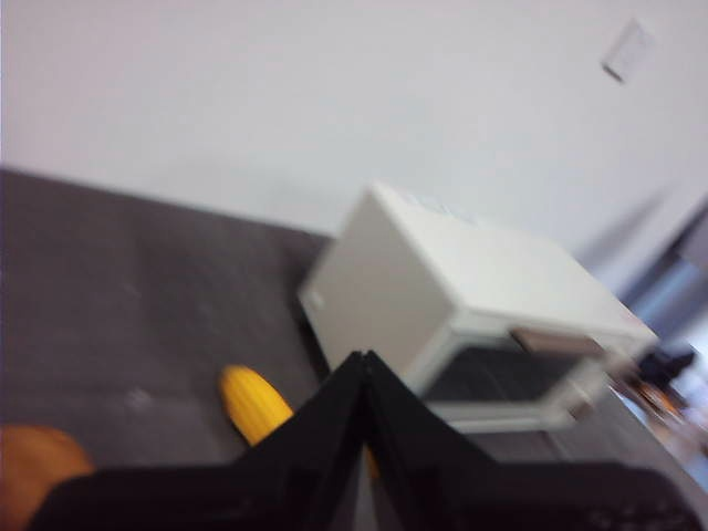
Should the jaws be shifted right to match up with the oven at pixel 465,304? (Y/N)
Y

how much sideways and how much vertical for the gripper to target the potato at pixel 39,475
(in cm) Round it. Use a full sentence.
To line the gripper up with the potato at pixel 39,475, it should move 20cm to the left and 15cm down.

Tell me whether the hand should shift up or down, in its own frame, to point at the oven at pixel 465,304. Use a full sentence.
To aim directly at the oven at pixel 465,304, the end effector must shift, in its own frame, down.

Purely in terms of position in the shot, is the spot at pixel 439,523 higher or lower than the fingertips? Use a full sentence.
In the shot, the spot at pixel 439,523 appears lower than the fingertips.

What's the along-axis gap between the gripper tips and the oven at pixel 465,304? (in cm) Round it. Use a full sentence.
The approach-axis offset between the TCP and the oven at pixel 465,304 is 27cm.

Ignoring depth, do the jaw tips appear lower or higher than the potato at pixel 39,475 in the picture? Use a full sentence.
In the picture, the jaw tips appear higher than the potato at pixel 39,475.

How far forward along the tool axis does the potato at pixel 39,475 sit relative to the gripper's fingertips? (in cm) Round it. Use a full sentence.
In the pointing direction, the distance still to close between the jaws and the potato at pixel 39,475 is 14cm.

